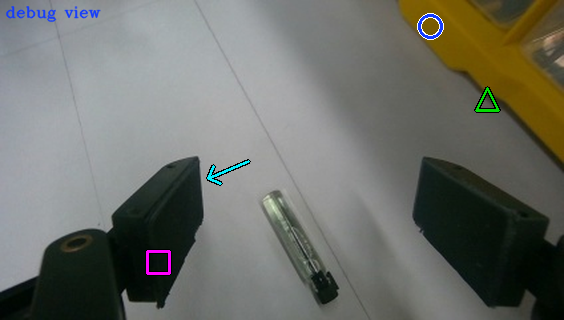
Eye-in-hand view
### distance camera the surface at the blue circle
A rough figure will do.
16cm.

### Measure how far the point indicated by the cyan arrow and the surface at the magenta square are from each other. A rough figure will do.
8cm.

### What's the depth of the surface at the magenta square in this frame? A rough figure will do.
7cm.

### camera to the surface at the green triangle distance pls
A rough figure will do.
16cm.

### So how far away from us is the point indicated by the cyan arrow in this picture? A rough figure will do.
15cm.

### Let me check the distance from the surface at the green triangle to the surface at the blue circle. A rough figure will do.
5cm.

